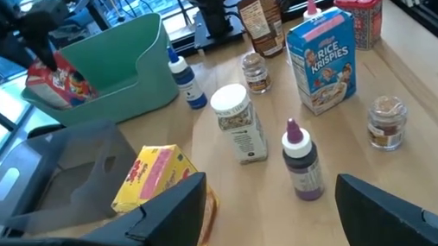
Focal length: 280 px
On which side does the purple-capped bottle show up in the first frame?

right

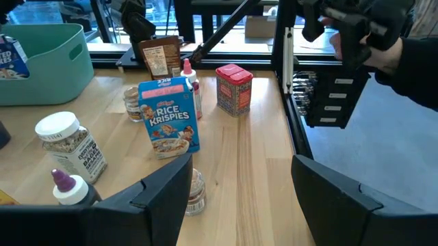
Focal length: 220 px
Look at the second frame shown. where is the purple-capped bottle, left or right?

left

